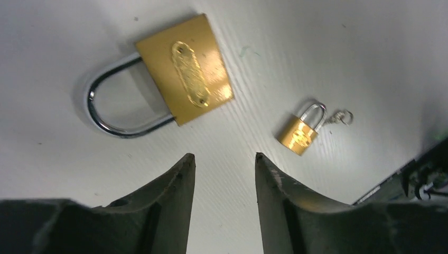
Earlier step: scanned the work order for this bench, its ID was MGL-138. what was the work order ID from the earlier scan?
MGL-138

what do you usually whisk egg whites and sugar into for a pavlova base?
Meringue

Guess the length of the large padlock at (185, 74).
around 10.2 centimetres

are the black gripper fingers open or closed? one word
Open

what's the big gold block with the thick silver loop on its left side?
It's a large brass-coloured padlock.

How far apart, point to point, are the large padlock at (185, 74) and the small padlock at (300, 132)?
They're about 13.5 centimetres apart.

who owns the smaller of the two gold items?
Can't tell from the photo.

